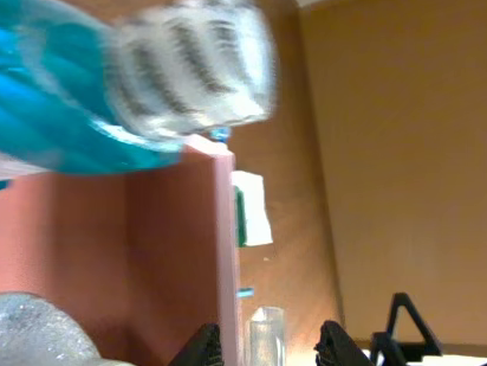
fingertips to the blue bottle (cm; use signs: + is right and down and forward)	-5.2, -5.7, +1.9
